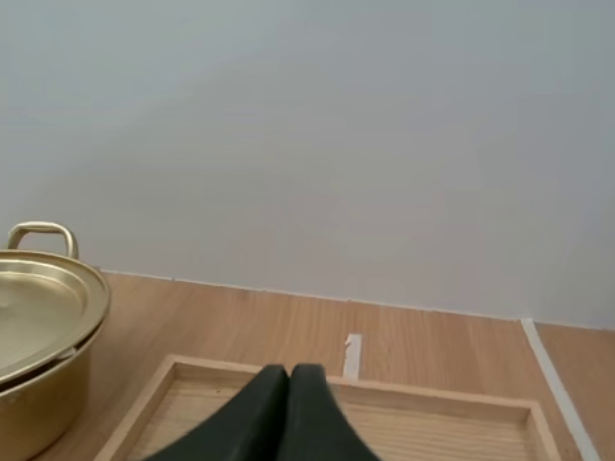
Between the spot at x=503, y=322 and the spot at x=127, y=388, the one closer to the camera is the spot at x=127, y=388.
The distance from the camera to the spot at x=552, y=167 is forty-two centimetres.
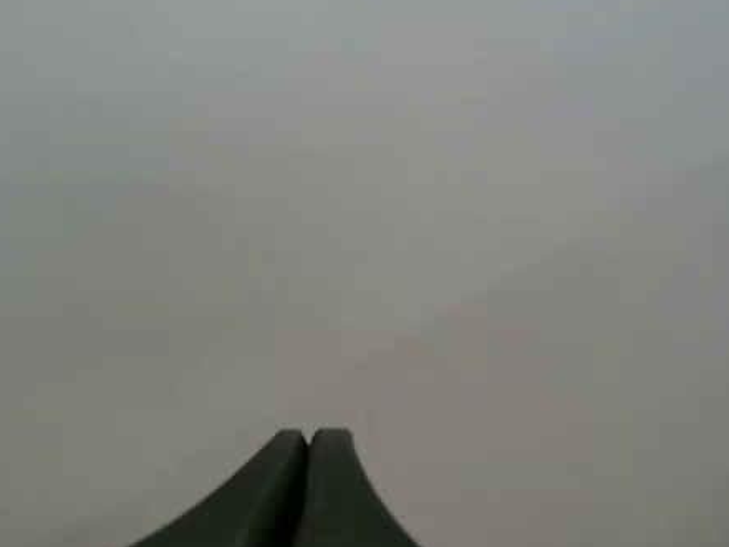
Between the spot at x=613, y=524 and the spot at x=380, y=317, the one closer to the camera is the spot at x=380, y=317.
The distance from the camera to the spot at x=479, y=221 is thirty-three centimetres.
